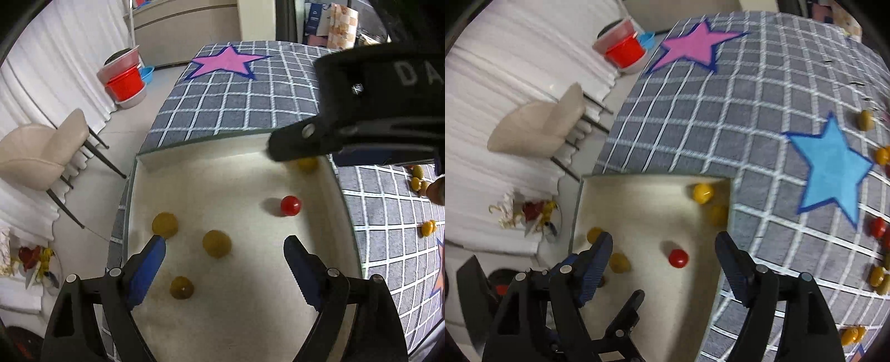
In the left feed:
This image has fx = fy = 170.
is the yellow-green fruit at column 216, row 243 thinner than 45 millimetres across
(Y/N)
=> Y
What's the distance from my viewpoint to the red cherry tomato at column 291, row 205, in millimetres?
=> approx. 149 millimetres
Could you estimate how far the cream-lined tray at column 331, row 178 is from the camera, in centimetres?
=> approx. 14.3 centimetres
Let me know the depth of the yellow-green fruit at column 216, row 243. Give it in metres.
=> approx. 0.140 metres
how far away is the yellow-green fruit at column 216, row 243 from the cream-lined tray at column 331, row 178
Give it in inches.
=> approx. 4.9 inches
